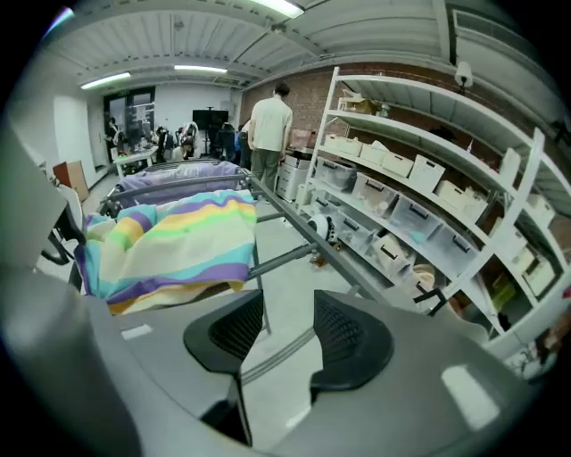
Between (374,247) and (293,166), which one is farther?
(293,166)

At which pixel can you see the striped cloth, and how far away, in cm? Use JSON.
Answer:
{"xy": [174, 246], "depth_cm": 17.0}

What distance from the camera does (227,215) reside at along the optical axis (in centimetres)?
21.9

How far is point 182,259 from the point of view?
0.166m

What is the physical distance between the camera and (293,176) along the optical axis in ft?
6.837

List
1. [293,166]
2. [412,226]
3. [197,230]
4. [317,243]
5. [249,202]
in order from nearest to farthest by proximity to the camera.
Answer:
[197,230] < [317,243] < [249,202] < [412,226] < [293,166]

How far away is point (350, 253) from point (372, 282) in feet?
1.403

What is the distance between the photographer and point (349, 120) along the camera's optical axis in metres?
1.216

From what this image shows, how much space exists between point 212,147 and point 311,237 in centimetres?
413.6

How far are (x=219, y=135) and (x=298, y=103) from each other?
1735mm

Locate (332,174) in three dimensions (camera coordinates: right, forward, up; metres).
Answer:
(0.512, 1.448, 0.575)

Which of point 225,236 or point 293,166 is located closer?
point 225,236

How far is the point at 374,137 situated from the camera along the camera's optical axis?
140.0cm

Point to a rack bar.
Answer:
[289, 257]

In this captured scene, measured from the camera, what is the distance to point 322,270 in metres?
1.283

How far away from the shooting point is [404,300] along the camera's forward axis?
637mm

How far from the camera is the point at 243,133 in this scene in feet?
6.793

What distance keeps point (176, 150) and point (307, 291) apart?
3.027 meters

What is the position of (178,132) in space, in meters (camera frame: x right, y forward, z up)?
(-3.413, 3.052, 2.902)
